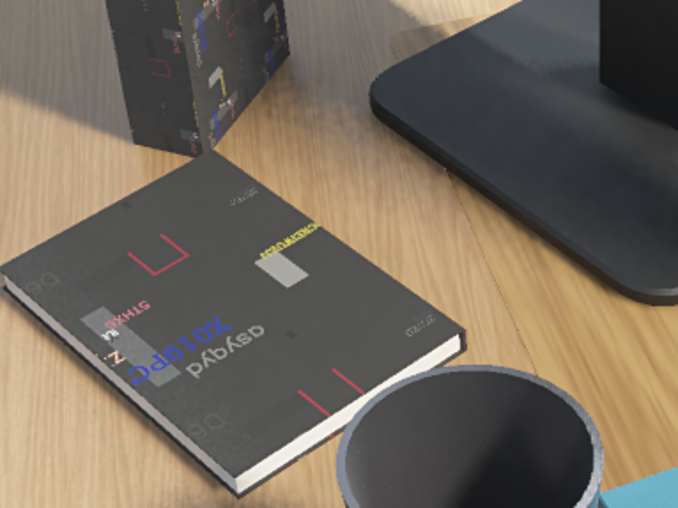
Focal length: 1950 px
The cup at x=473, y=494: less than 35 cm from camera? no
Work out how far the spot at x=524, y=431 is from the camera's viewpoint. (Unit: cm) 65.5
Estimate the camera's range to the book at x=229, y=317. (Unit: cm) 83.2
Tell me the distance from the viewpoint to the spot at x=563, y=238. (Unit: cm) 85.7
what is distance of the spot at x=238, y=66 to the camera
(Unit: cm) 95.0
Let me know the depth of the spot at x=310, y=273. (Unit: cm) 84.9
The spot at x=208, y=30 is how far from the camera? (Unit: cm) 91.3
